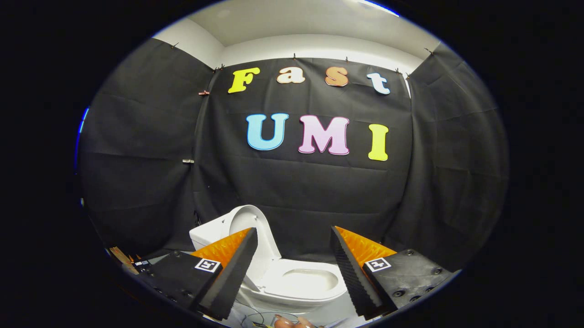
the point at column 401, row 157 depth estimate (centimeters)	88.3
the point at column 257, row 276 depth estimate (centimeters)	40.4
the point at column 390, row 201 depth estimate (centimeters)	88.3
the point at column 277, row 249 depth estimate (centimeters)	57.0
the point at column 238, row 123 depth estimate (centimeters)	106.6
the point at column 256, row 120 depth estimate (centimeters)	105.0
